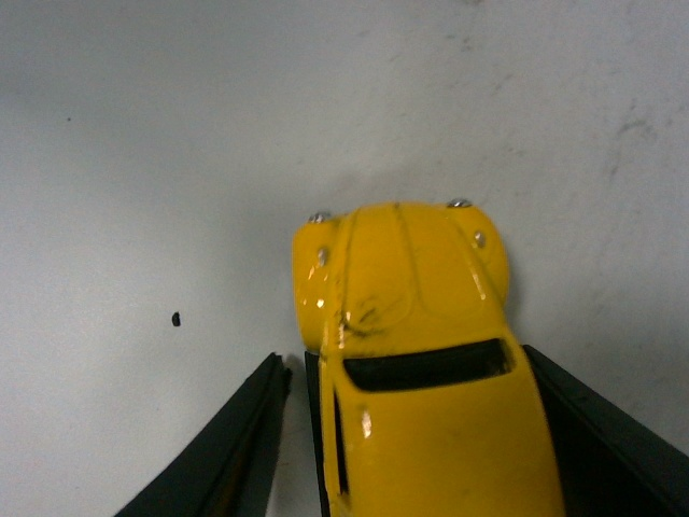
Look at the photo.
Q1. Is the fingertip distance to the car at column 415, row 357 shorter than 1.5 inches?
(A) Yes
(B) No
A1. (A) Yes

